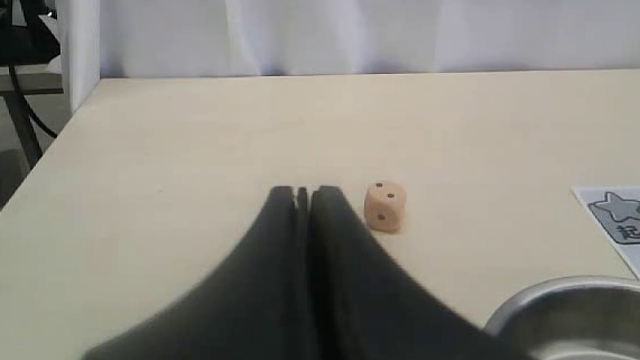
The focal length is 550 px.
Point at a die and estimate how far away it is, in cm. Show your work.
Position in the image: (385, 205)
Endpoints: (379, 230), (389, 182)
Apparent span = sqrt((389 - 379)^2 + (230 - 182)^2) = 49 px
Physical span: about 3.8 cm
Distance = focal length * physical span / apparent span = 550 * 3.8 / 49 = 42.7 cm
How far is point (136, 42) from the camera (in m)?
0.672
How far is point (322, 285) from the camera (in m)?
0.087
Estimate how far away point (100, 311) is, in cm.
37.1
